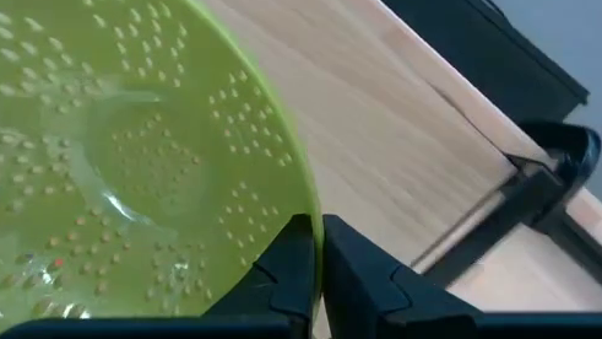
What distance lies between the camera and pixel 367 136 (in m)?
0.33

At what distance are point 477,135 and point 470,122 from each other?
0.51 inches

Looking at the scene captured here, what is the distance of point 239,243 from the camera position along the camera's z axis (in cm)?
14.4

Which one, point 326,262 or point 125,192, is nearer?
point 326,262

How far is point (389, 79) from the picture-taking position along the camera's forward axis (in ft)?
1.06

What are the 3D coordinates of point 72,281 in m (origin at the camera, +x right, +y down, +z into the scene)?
(-0.087, 0.043, 0.147)

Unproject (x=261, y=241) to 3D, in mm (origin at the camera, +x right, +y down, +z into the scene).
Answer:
(-14, 25, 138)

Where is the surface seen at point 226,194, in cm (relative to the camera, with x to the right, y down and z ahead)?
(-2.7, 0.9, 14.4)

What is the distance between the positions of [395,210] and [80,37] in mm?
270

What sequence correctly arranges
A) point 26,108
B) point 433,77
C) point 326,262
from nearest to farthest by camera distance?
point 326,262 → point 26,108 → point 433,77

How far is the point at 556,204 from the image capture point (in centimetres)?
28.7

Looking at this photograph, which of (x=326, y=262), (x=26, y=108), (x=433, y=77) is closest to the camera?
(x=326, y=262)

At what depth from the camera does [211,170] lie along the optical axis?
14.4 centimetres

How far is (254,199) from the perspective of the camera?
13.6cm

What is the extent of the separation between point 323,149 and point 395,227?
90 millimetres

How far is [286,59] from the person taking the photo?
1.087 ft

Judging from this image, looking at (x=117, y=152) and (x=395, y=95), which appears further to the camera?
(x=395, y=95)

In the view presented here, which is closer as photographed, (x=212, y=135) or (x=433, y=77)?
(x=212, y=135)

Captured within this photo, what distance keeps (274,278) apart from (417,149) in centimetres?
27.9

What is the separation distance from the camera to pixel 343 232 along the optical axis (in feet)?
0.30

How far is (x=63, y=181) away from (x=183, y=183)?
46mm

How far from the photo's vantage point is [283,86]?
1.096 ft

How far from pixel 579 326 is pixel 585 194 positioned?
0.33m
